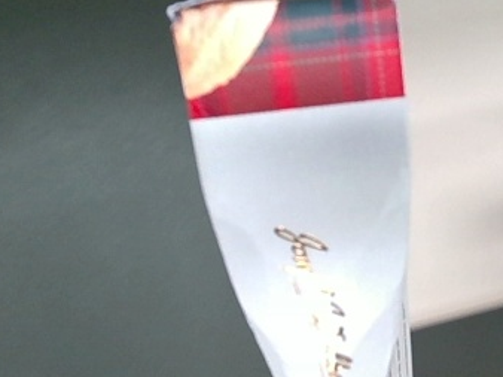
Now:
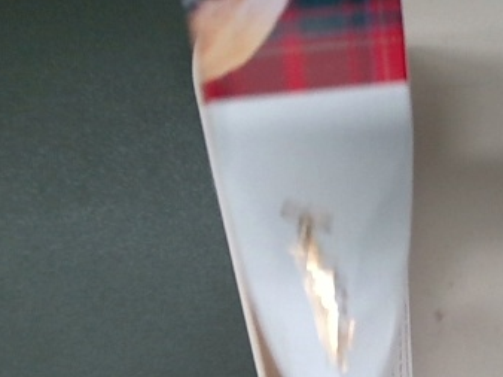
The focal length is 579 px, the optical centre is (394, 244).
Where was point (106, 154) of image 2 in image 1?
hidden
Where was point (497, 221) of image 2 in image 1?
hidden
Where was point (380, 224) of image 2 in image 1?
moved
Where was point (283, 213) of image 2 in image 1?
moved
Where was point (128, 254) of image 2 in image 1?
hidden
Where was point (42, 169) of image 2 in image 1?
[172, 76]
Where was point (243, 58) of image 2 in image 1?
moved
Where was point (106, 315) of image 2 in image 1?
hidden
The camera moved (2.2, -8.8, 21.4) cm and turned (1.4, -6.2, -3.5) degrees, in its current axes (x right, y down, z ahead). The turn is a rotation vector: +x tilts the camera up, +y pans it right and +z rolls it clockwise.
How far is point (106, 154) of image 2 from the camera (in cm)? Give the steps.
Same point in image 1: hidden, so can't triangulate
Depth ≈ 20.5 cm
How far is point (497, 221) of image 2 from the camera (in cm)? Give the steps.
Same point in image 1: hidden, so can't triangulate
Depth ≈ 21.6 cm
